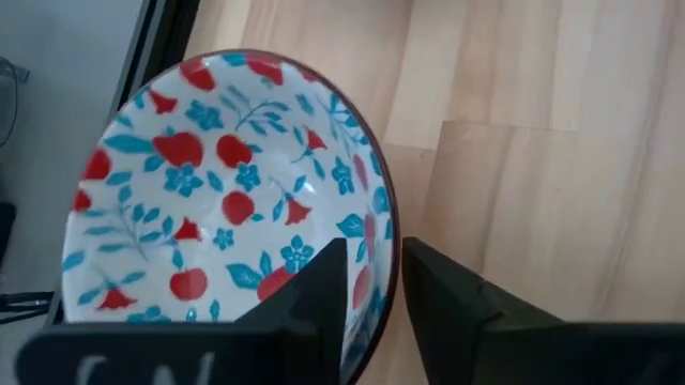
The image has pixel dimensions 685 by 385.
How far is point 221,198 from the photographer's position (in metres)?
0.151

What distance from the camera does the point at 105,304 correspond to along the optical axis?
0.126 meters

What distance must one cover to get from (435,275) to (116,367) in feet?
0.199

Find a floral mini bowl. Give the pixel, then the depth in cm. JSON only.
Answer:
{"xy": [214, 183], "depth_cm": 14.9}

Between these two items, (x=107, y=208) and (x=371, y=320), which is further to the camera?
(x=107, y=208)

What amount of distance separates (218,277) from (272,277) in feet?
0.078

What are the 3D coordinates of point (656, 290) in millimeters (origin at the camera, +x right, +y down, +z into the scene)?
(94, 29, 104)

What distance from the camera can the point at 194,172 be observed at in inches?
5.77

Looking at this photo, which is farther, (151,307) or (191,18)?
(191,18)

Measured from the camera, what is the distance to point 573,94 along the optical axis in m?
0.122

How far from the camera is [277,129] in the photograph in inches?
5.18

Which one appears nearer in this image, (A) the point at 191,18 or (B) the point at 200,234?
(B) the point at 200,234

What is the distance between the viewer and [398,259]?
77 mm

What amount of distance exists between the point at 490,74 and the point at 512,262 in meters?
0.072

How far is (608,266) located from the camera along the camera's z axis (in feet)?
0.359

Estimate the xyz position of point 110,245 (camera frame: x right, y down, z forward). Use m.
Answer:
(-0.091, 0.019, 0.133)

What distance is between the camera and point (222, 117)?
5.22 inches

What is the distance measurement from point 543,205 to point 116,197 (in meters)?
0.159
